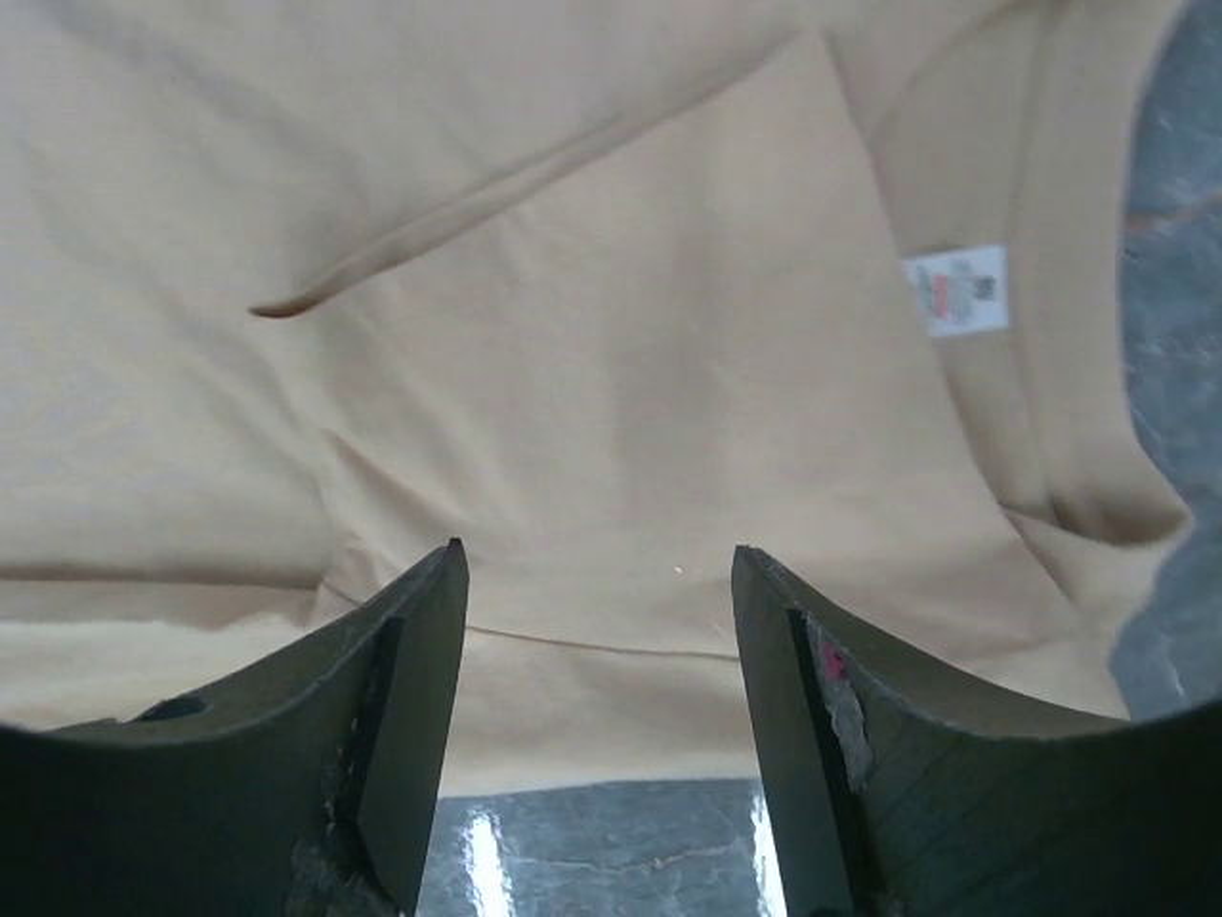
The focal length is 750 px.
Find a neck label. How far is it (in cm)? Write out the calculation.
Pixel: (965, 291)
Edges: (920, 298), (1007, 285)
Size in pixels = sqrt((1007 - 920)^2 + (298 - 285)^2) = 88 px
True size: about 2.6 cm
Depth = focal length * true size / size in pixels = 750 * 2.6 / 88 = 22.2 cm
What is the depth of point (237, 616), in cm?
25.1
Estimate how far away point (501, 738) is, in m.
0.255
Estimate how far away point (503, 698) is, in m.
0.250
